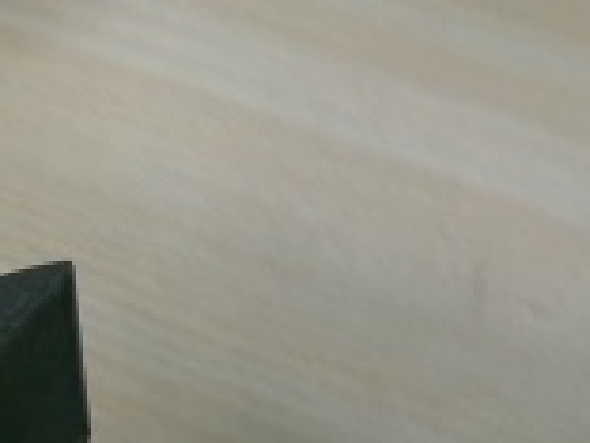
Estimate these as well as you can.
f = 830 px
Q1. From this vantage point, how far off is the spot at pixel (270, 369)?
(A) 89 millimeters
(B) 129 millimeters
(C) 186 millimeters
(D) 61 millimeters
A1. (B) 129 millimeters

Q2. Can you tell how far the spot at pixel (436, 263) is from the camera?
(A) 255 millimeters
(B) 135 millimeters
(C) 480 millimeters
(D) 72 millimeters
A2. (B) 135 millimeters

Q3. What's the as-the-crow-flies distance from the spot at pixel (569, 323) to the spot at pixel (270, 369)?
(A) 48 millimeters
(B) 92 millimeters
A3. (A) 48 millimeters

Q4. What's the spatial distance between the spot at pixel (81, 119) and the spot at pixel (236, 278)?
(A) 10 millimeters
(B) 21 millimeters
(C) 45 millimeters
(D) 99 millimeters
A4. (C) 45 millimeters

Q5. The spot at pixel (81, 119) vs the spot at pixel (569, 323), which is nearer the lens?
(A) the spot at pixel (81, 119)
(B) the spot at pixel (569, 323)
A5. (B) the spot at pixel (569, 323)

Q6. What's the range from the camera to the spot at pixel (236, 278)?
(A) 95 millimeters
(B) 137 millimeters
A6. (B) 137 millimeters

Q7. Please tell me the depth of the spot at pixel (493, 145) as seen from the camera.
(A) 25 millimeters
(B) 146 millimeters
(C) 81 millimeters
(D) 46 millimeters
A7. (B) 146 millimeters

